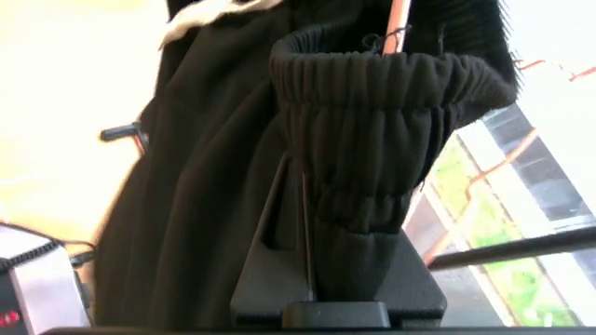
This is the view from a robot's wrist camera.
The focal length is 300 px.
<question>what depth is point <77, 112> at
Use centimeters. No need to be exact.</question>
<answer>106</answer>
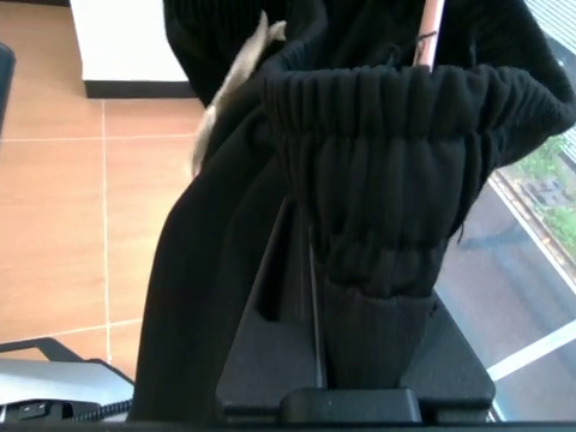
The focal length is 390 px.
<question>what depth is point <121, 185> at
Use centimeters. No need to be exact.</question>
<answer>142</answer>
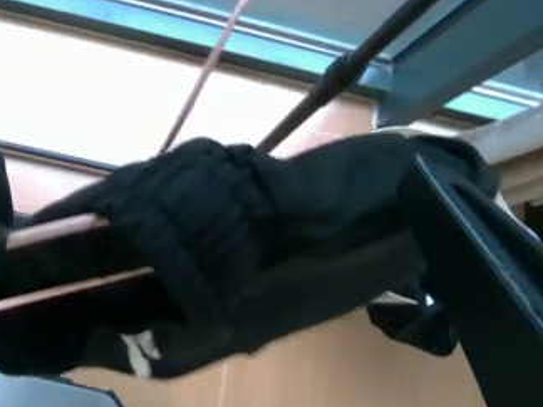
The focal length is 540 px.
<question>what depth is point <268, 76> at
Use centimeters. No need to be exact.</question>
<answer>144</answer>
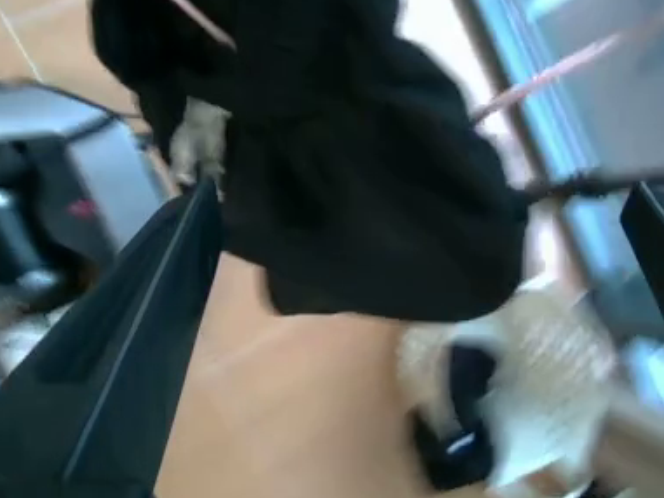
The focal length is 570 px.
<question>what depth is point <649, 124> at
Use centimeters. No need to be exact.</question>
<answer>115</answer>
